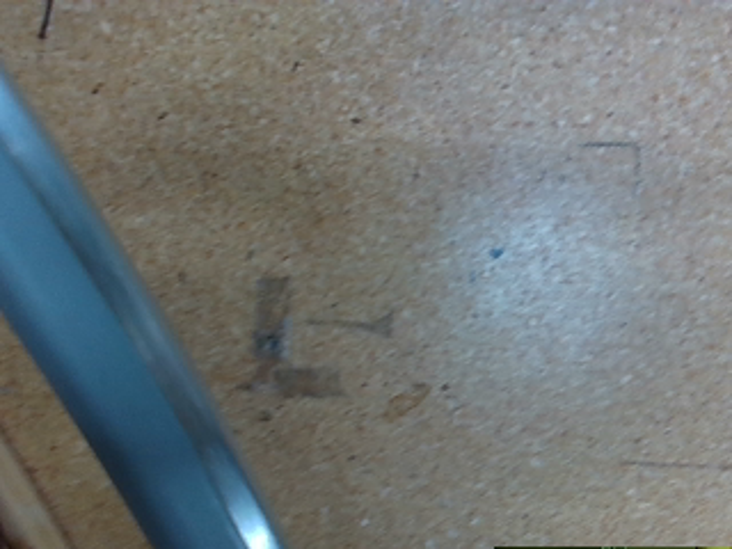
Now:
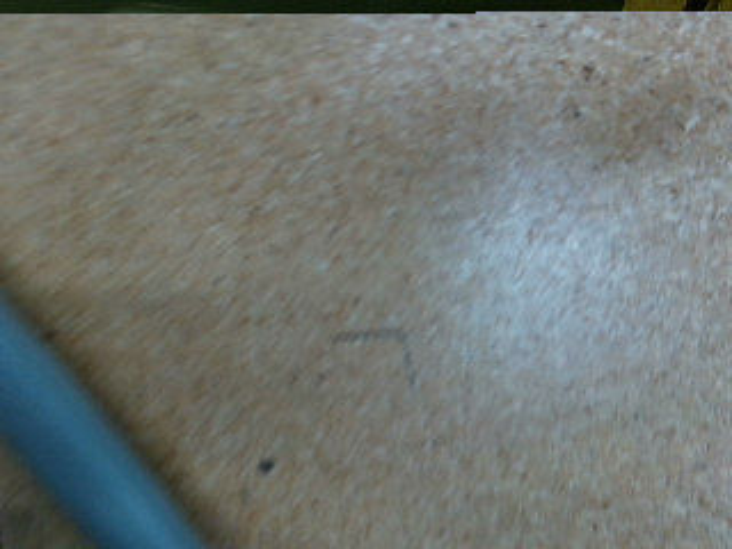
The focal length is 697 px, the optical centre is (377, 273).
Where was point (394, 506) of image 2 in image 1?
[592, 297]
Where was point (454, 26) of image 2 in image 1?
out of view
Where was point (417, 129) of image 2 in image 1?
out of view
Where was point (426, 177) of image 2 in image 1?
[690, 17]
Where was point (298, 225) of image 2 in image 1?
[580, 46]
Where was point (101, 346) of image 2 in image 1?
[393, 134]
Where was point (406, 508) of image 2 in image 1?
[601, 299]
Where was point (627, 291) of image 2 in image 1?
out of view
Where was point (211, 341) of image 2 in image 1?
[482, 139]
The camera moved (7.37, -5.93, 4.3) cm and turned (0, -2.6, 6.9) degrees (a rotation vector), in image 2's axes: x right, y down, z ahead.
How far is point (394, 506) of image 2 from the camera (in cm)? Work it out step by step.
Same point in image 1: (592, 297)
Lens distortion: small
Corrected for the turn = (592, 297) rotated by (0, 2.6, -6.9) degrees = (628, 269)
Shift in y = 269 - 506 = -237 px
Pixels from centre = 269 - 273 = -4 px
Depth = (focal length * move down - pixels from centre * move ahead) / shift = (697 * (-5.93) - (-4) * 4.3) / (-237) = (-4133.21 - (-17.2)) / (-237) = -4116.01 / (-237) = 17.4 cm
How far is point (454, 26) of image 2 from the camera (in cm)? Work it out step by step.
Same point in image 1: out of view, so can't triangulate
Estimated depth ≈ 13.1 cm
